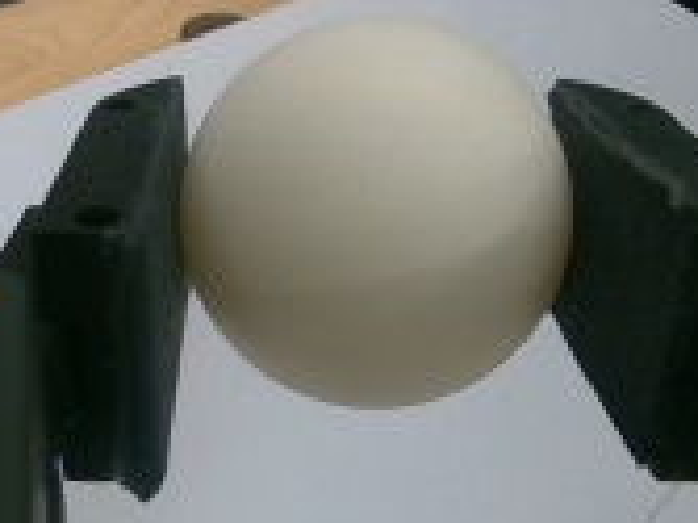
camera depth of pixel (541, 374): 35 cm
pixel (277, 395) range from camera: 32 cm
deeper of pixel (206, 81) and pixel (578, 18): pixel (578, 18)
pixel (198, 407) depth estimate: 31 cm
